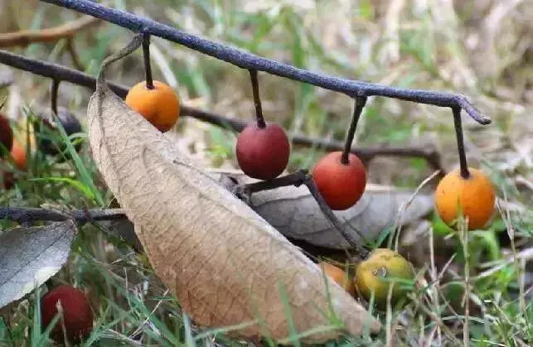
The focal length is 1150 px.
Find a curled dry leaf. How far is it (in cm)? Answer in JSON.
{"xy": [317, 224], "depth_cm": 18.7}
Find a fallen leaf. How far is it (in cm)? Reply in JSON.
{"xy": [211, 237], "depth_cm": 15.4}
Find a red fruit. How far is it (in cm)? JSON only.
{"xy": [340, 180], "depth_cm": 17.2}
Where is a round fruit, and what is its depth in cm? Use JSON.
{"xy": [465, 198], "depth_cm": 17.0}
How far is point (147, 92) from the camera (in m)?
0.172
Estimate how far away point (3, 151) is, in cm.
20.3
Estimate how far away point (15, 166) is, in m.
0.209
